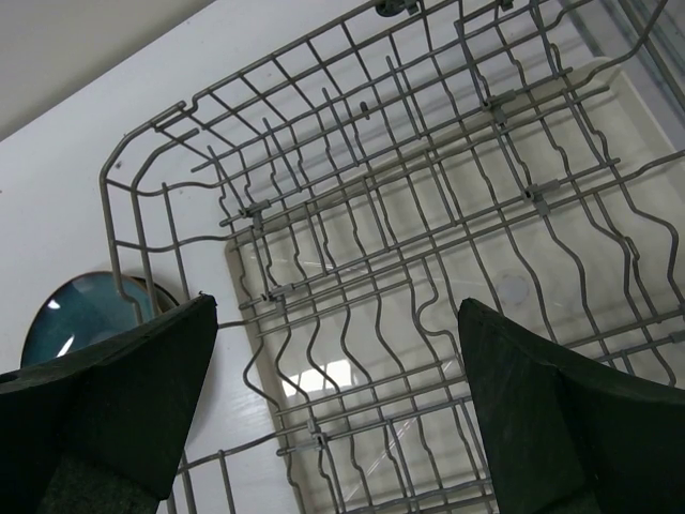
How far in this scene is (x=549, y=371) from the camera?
0.272ft

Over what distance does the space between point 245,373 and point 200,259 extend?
14.0cm

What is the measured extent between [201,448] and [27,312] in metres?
0.314

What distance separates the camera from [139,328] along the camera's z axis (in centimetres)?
11.1

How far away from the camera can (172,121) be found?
350 mm

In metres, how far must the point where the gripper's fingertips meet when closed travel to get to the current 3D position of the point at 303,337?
0.230

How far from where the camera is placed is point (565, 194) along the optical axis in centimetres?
32.2

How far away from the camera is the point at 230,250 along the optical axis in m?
0.401

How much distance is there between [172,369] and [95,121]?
57.6 cm

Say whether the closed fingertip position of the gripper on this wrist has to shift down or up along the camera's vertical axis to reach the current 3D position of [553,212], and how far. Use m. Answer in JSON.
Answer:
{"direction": "up", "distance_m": 0.051}

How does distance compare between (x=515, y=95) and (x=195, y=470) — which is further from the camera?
(x=195, y=470)

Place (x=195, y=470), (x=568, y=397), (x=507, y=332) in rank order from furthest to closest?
(x=195, y=470)
(x=507, y=332)
(x=568, y=397)

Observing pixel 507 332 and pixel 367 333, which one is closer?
pixel 507 332

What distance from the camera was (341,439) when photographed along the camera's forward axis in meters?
0.341

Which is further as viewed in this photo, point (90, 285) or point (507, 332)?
point (90, 285)

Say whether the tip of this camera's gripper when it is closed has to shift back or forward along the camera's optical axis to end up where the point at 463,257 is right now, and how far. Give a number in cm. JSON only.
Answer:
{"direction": "forward", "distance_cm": 19.0}

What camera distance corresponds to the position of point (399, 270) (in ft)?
1.162

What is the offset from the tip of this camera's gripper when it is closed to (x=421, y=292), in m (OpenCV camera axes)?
(0.063, 0.013, 0.196)

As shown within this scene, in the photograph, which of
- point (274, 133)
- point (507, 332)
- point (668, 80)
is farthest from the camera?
point (274, 133)

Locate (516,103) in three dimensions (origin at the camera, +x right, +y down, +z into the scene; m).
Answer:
(0.135, -0.124, 0.343)

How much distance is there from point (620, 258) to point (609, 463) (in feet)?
0.952

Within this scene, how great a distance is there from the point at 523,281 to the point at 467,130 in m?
0.133

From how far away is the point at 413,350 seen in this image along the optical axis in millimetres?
339

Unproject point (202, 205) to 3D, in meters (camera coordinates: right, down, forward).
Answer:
(-0.172, -0.056, 0.484)

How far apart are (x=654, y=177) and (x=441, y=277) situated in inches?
6.78

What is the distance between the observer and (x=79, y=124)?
569 millimetres

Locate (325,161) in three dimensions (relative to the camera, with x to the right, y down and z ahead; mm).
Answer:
(-24, -87, 393)
